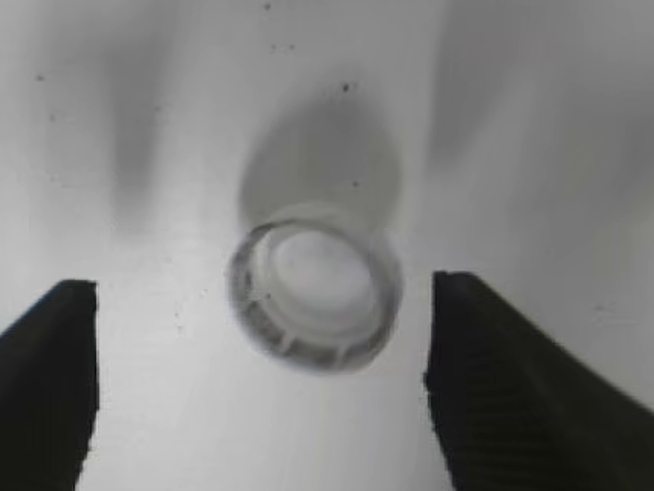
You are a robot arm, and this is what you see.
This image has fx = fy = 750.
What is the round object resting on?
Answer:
A pale, speckled surface
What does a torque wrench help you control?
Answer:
How tightly a fastener is turned
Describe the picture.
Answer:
A round, translucent, cup-like object is on a pale, speckled surface, with two dark gripper fingers at the lower left and right edges.
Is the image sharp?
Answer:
No, it's rather soft and blurry, with little fine detail.
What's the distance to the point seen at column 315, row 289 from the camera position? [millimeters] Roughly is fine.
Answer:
145
